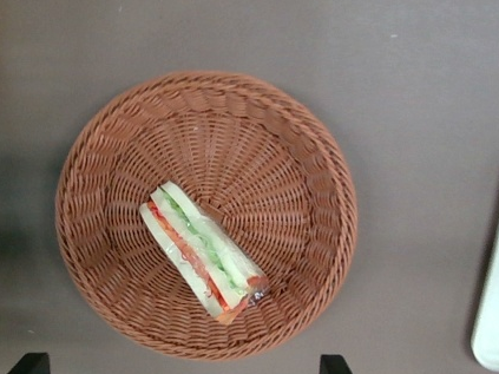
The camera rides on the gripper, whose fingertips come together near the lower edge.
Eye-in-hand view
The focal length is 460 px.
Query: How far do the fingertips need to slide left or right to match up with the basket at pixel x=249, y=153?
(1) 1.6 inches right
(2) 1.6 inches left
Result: (1) 1.6 inches right
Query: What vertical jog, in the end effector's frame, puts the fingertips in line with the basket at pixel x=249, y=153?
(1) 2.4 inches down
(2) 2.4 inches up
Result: (2) 2.4 inches up
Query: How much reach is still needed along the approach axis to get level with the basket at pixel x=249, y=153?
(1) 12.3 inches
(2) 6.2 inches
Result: (1) 12.3 inches
